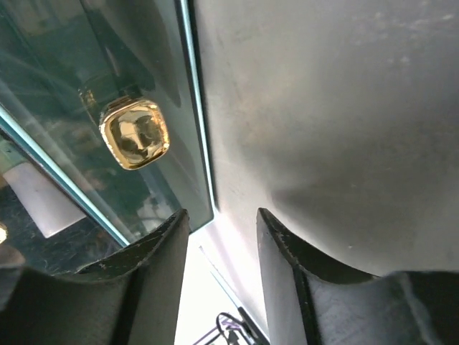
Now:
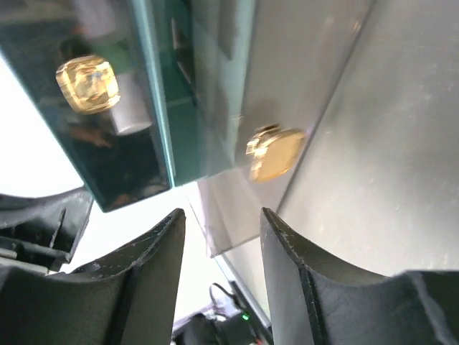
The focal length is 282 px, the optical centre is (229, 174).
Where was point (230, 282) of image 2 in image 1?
[238, 309]
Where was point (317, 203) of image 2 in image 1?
hidden
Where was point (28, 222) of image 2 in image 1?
out of view
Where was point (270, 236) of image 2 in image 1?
on the gripper
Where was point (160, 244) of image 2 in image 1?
on the gripper
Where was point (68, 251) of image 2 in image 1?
out of view
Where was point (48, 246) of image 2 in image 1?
out of view
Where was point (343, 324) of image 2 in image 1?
on the gripper
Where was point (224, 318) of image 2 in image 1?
out of view
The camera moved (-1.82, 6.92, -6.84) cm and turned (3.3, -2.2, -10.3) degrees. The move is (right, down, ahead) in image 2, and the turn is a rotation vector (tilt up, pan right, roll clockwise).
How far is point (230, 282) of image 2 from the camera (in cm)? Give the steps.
Match in image 1: (238, 309)
Lens distortion: small
With the camera's turn undone = (238, 309) rotated by (-3.3, 2.2, 10.3) degrees = (223, 330)
Parallax in y = 330 - 282 = 48 px
Pixels from centre = 330 - 174 = 156 px
Depth = (focal length × move down - pixels from centre × move ahead) / parallax = (282 × 6.92 - 156 × (-6.84)) / 48 = (1951.44 - (-1067.04)) / 48 = 3018.48 / 48 = 62.9 cm
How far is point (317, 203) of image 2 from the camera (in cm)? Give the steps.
Match in image 1: hidden, so can't triangulate
Estimated depth ≈ 21.4 cm
